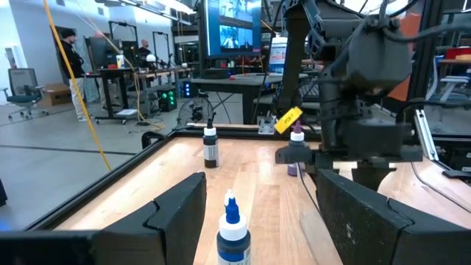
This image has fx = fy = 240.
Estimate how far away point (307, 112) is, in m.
0.98
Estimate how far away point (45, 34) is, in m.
4.74
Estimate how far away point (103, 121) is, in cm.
405.9
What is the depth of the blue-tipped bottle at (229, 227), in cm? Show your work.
Actual size ~ 2.8 cm
Opposite edges: (218, 227), (247, 227)
Size in the image = 247 - 218 = 29 px
Distance from the camera = focal length * actual size / size in the image = 240 * 2.8 / 29 = 23.2 cm
